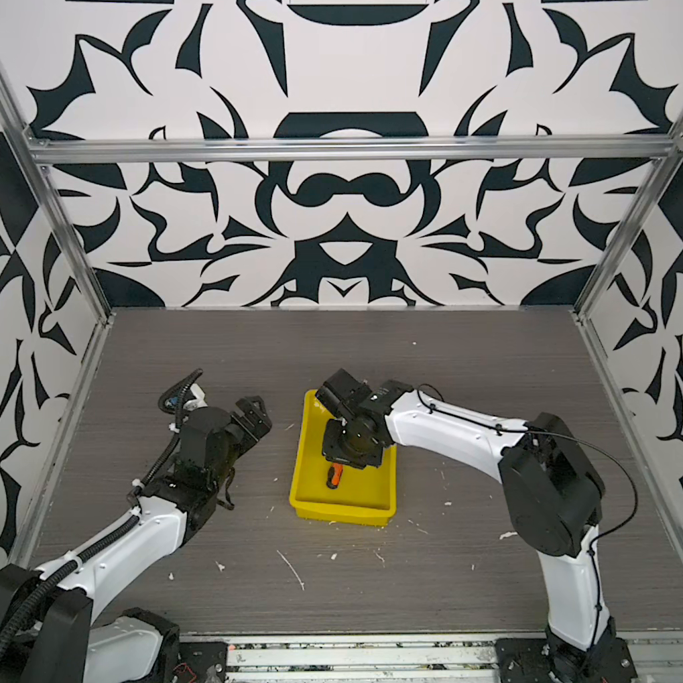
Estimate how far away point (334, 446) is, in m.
0.844
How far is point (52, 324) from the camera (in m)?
1.076
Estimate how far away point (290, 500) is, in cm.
85.6
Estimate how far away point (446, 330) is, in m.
1.255
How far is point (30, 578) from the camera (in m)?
0.448
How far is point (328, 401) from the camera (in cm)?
77.5
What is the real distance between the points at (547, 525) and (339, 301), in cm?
83.2
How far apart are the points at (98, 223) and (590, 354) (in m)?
1.147
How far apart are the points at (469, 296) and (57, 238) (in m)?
0.955
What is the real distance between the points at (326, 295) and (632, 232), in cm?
68.3
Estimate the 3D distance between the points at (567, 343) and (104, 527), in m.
1.068
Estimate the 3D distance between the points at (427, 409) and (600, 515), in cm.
22.1
